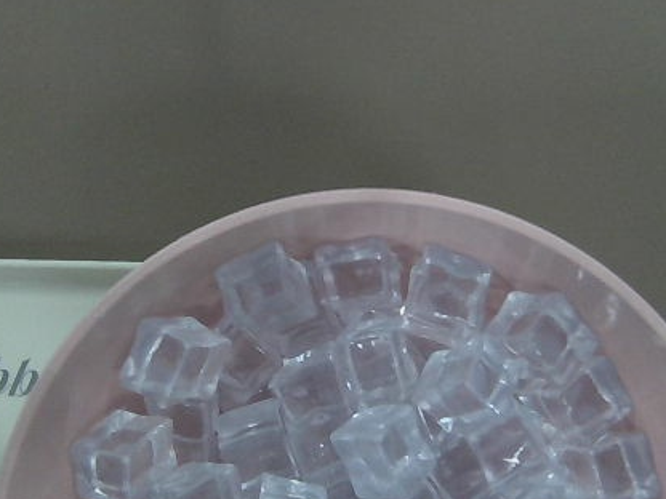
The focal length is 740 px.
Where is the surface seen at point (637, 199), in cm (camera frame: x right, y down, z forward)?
(12.0, -2.0, 29.4)

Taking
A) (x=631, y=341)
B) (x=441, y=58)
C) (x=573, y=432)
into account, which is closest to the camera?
(x=631, y=341)

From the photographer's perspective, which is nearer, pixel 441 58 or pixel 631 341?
pixel 631 341

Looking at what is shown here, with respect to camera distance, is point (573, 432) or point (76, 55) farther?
point (76, 55)

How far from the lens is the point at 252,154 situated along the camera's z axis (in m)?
0.296

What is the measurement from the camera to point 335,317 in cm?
23.4

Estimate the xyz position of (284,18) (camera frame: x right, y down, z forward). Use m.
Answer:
(-0.019, -0.092, 0.298)

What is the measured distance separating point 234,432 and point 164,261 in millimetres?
71

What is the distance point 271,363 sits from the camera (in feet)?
0.773

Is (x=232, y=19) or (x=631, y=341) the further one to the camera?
(x=232, y=19)

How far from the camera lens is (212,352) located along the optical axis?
0.224m

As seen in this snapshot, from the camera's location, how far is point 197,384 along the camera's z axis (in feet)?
0.742

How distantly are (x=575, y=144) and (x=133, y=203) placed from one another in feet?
0.578

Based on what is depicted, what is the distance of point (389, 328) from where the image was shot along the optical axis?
0.234 meters

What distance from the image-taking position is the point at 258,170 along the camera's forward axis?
29.6 centimetres

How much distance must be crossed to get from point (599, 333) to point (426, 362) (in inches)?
2.06

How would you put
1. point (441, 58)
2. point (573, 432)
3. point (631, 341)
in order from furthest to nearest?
1. point (441, 58)
2. point (573, 432)
3. point (631, 341)

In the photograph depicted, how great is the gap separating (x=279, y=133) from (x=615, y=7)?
14.2cm

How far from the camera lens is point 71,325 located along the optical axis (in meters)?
0.293

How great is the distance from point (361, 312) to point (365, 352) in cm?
1.3

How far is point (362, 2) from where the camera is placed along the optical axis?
0.976 ft

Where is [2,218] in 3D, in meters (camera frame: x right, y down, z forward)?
(-0.131, -0.012, 0.296)

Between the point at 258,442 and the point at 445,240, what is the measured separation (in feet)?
0.285
